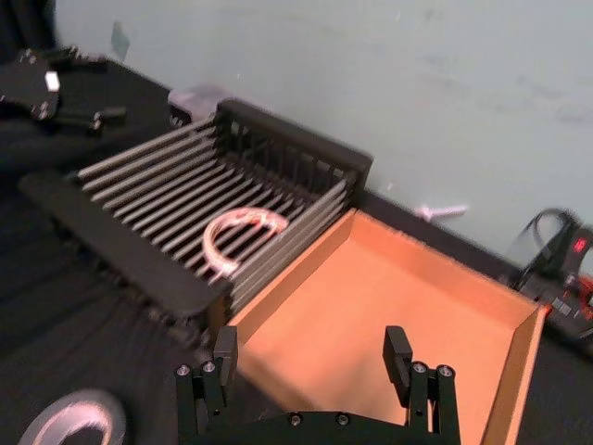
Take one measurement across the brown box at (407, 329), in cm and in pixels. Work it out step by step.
Physical size ≈ 22.3 cm
Edges: (256, 296), (534, 358)
Apparent size = √((534 - 256)² + (358 - 296)²) = 285 px
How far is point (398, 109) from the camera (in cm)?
43.4
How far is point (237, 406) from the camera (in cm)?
26.9
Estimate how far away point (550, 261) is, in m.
0.356
